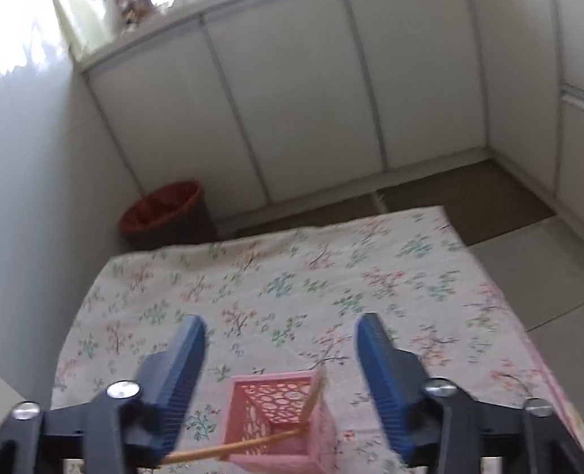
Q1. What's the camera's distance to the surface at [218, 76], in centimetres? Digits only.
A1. 89.9

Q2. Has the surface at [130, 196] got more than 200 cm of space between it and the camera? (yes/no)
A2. No

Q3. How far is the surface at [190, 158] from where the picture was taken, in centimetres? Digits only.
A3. 103.5

